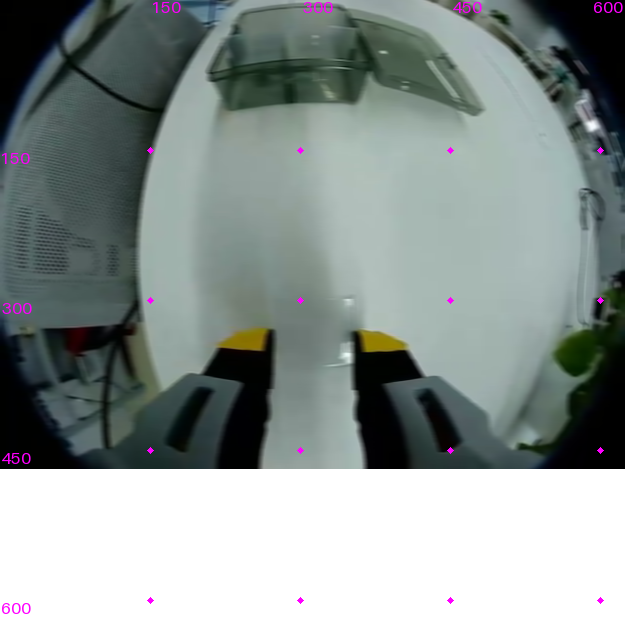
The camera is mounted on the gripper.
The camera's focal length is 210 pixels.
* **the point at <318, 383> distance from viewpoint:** 11.4 cm
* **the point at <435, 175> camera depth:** 13.5 cm
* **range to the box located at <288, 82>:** 11.3 cm
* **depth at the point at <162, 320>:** 11.7 cm
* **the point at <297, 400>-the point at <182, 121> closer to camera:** The point at <297, 400>
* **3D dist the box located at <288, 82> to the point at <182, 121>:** 10.7 cm
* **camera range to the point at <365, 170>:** 13.4 cm
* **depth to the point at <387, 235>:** 12.8 cm
